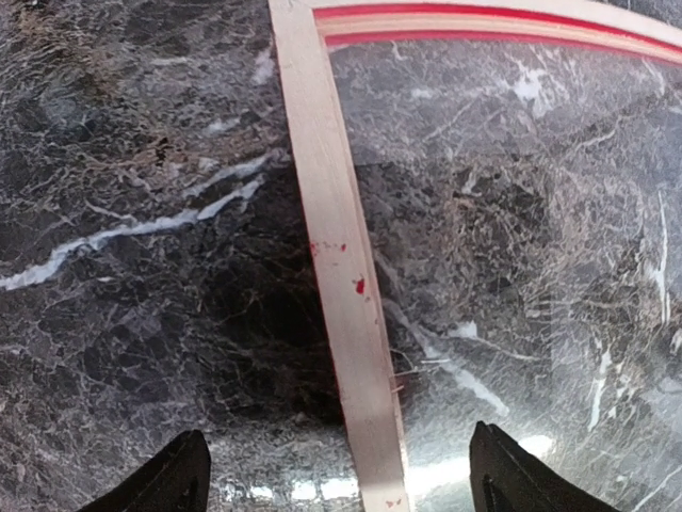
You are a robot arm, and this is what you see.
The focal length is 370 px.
viewer distance to the spot at 126,86:
12.5cm
camera depth of the spot at 444,307:
12.8cm
estimated depth of the spot at 255,83:
12.8cm
the spot at 372,163 z-depth:
12.9cm
camera-to-spot at 75,58 distance:
12.4cm
